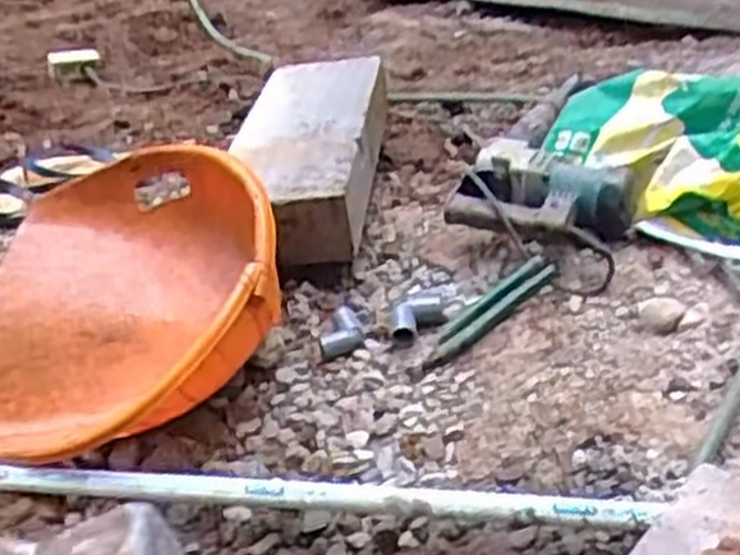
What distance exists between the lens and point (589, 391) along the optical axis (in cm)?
107.4

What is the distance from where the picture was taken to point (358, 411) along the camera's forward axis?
1.099m

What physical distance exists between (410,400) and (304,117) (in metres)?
0.604

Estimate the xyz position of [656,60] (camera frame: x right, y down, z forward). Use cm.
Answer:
(57.2, -43.3, 186.2)

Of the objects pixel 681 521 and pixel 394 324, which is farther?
pixel 394 324

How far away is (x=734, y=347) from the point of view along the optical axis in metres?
1.100

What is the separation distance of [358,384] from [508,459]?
217 millimetres

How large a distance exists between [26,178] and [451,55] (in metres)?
1.032

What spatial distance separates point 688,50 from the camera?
1.918 metres

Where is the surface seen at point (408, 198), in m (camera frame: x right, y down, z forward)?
(0.061, -0.124, 1.480)

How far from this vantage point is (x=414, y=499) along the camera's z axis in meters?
0.921

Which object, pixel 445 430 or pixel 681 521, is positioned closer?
pixel 681 521

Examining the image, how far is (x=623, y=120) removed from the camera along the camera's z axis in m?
1.384

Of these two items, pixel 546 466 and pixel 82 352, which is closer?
pixel 546 466

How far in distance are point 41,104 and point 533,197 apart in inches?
51.58

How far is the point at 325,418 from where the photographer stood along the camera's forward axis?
1.092 meters

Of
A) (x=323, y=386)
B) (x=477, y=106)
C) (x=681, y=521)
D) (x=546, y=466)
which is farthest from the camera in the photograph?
(x=477, y=106)

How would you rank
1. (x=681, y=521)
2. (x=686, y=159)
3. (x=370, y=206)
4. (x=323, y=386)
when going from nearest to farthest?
1. (x=681, y=521)
2. (x=323, y=386)
3. (x=686, y=159)
4. (x=370, y=206)

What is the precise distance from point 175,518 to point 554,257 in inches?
23.38

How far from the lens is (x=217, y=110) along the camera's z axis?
1992 mm

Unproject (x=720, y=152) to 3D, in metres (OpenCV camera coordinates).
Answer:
(0.484, -0.172, 1.283)

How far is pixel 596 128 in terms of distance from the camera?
1.393 meters

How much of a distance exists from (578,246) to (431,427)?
36.6 cm
